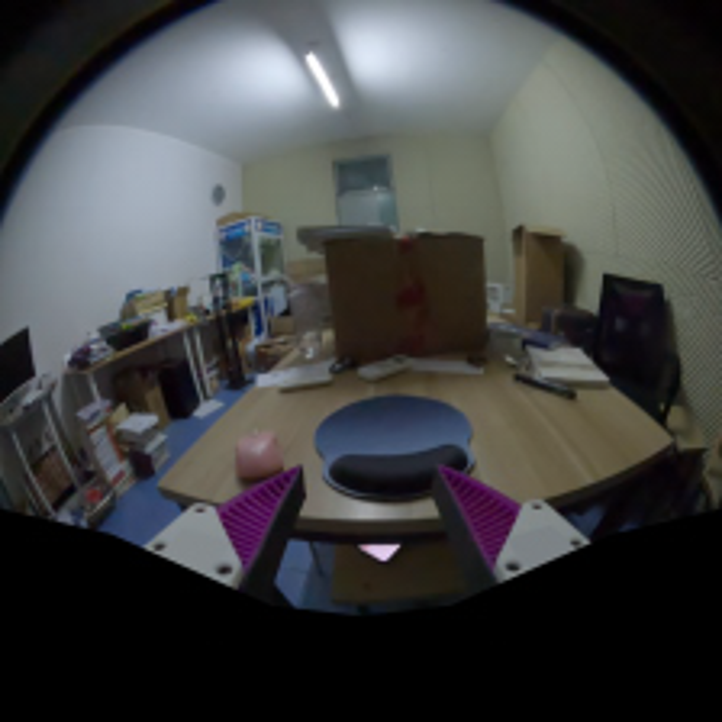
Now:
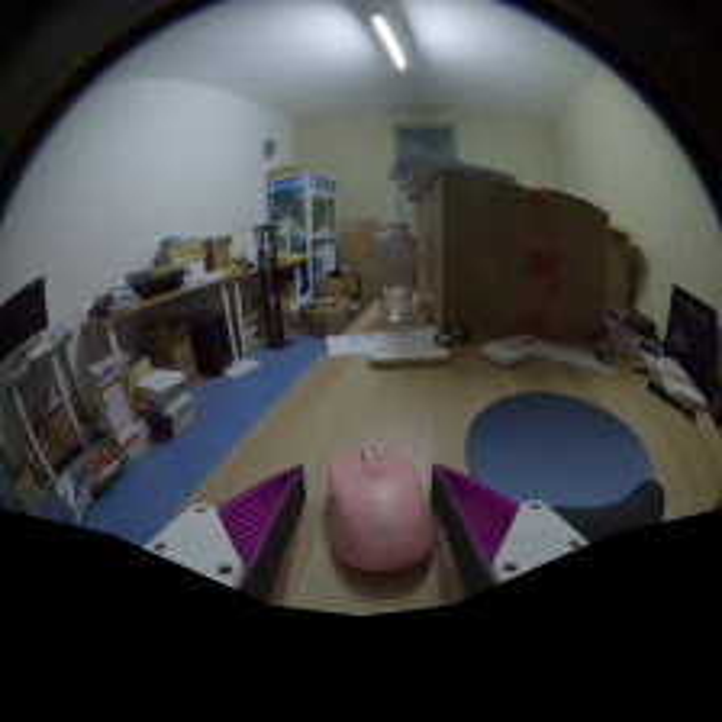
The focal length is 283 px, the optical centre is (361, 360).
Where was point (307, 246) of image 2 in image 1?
[258, 289]
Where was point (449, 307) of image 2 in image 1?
[341, 343]
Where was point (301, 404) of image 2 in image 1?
[234, 417]
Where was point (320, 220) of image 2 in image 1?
[269, 263]
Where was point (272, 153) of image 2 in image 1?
[221, 199]
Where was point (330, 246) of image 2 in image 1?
[279, 287]
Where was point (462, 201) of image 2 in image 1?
[341, 263]
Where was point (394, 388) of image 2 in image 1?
[290, 403]
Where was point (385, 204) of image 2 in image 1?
hidden
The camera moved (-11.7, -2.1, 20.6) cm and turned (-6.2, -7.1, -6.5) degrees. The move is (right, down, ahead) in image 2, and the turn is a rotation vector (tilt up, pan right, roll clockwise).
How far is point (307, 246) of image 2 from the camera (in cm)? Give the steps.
In image 1: (258, 289)
Lens distortion: too large to triangulate
Depth ≈ 316.8 cm
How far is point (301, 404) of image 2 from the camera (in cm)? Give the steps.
In image 1: (234, 417)
Lens distortion: too large to triangulate
Depth ≈ 31.4 cm
